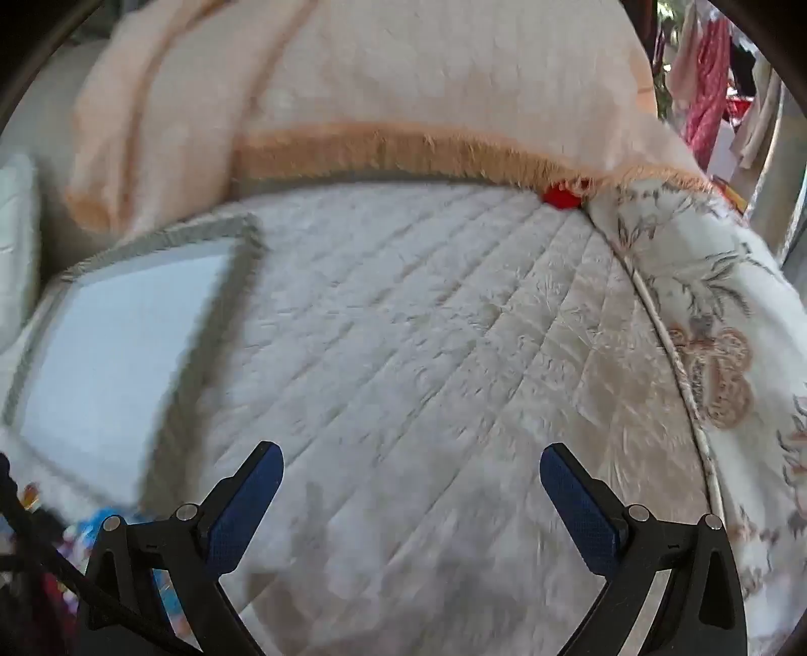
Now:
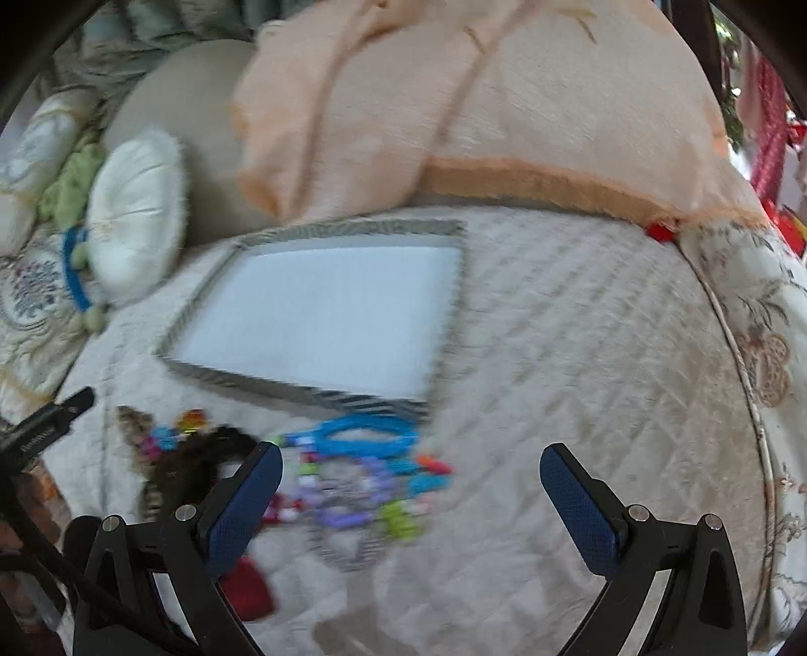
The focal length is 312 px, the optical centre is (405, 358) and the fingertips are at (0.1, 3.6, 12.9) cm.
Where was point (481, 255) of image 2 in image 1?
[282, 255]
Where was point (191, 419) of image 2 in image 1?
[28, 496]
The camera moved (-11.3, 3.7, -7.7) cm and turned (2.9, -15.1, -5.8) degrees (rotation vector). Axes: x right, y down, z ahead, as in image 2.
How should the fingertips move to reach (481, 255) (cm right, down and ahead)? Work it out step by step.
Match in image 1: (282, 255)
Lens distortion: too large to triangulate
Depth ≈ 33.3 cm
Right of the camera ≈ 8.7 cm
Down from the camera ≈ -11.7 cm
From the fingertips = (right, down, depth) − fingertips = (8.7, -11.7, 33.3) − (0.1, 3.6, 12.9) = (8.6, -15.3, 20.4) cm
Would the fingertips close on that exact spot? no
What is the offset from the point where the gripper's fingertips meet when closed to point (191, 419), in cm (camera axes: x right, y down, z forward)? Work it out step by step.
Match in image 1: (28, 496)
Lens distortion: too large to triangulate
Depth ≈ 24.5 cm
Right of the camera ≈ -20.6 cm
Down from the camera ≈ 5.9 cm
From the fingertips = (right, down, depth) − fingertips = (-20.6, 5.9, 24.5) − (0.1, 3.6, 12.9) = (-20.7, 2.3, 11.6) cm
Would the fingertips close on that exact spot? no
